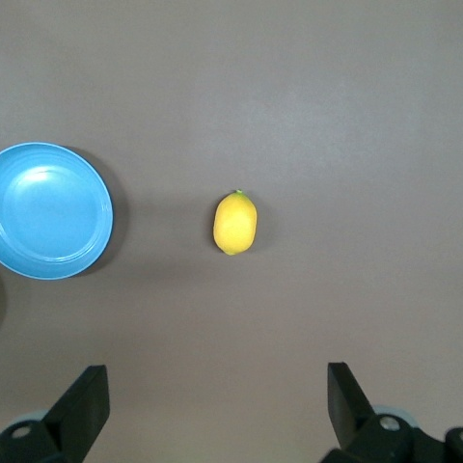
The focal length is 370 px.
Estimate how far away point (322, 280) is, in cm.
59.6
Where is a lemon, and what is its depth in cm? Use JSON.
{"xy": [234, 224], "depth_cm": 51.9}
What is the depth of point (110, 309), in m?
0.59
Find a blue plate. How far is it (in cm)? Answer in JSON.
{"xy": [42, 209], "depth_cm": 55.5}
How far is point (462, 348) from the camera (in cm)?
62.7
